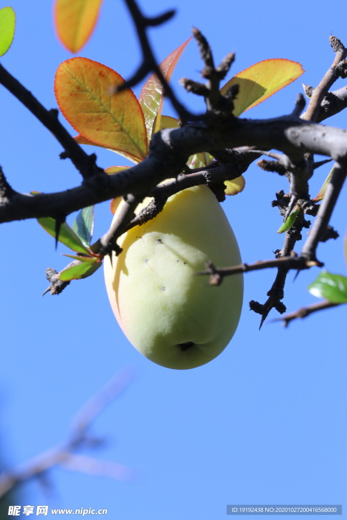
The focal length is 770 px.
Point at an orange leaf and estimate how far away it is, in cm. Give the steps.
Location: (156, 91)
Opposite edges: (149, 139), (191, 36)
Apparent span = √((191 − 149)² + (139 − 36)²) = 111 px
Actual span ≈ 4.9 cm
Depth = focal length × actual span ÷ apparent span = 770 × 4.9 ÷ 111 = 34.0 cm
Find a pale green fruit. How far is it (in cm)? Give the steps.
Location: (175, 284)
Opposite edges: (170, 366), (186, 190)
Apparent span = √((186 − 170)² + (366 − 190)²) = 177 px
Actual span ≈ 7.4 cm
Depth = focal length × actual span ÷ apparent span = 770 × 7.4 ÷ 177 = 32.2 cm
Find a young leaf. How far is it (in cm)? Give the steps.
Location: (101, 106)
Opposite edges: (61, 64), (146, 155)
Apparent span = √((146 − 61)² + (155 − 64)²) = 125 px
Actual span ≈ 5.1 cm
Depth = focal length × actual span ÷ apparent span = 770 × 5.1 ÷ 125 = 31.4 cm
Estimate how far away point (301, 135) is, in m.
0.240
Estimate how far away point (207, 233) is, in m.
0.324
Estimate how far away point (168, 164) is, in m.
0.255
